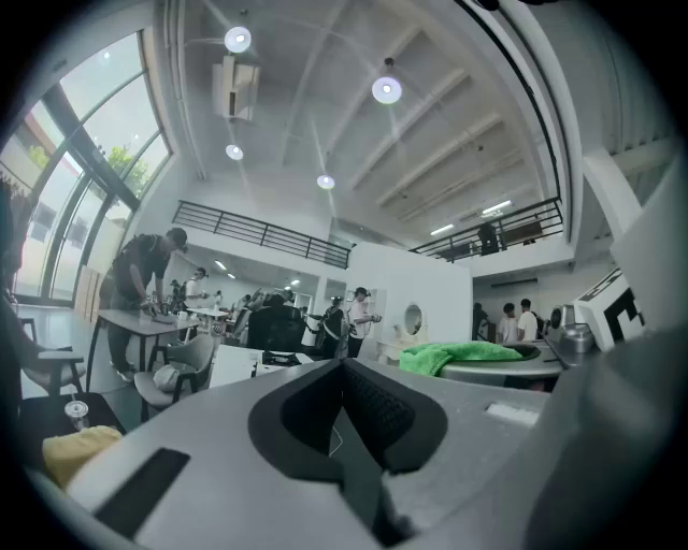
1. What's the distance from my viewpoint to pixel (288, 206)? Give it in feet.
approximately 17.2 feet
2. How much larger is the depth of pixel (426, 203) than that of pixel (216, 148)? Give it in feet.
approximately 6.7 feet
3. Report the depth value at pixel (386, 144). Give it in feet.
approximately 13.2 feet
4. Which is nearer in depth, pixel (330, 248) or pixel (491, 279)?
pixel (491, 279)
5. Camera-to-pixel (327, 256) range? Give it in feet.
approximately 18.5 feet
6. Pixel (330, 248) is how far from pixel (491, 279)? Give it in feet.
approximately 16.5 feet
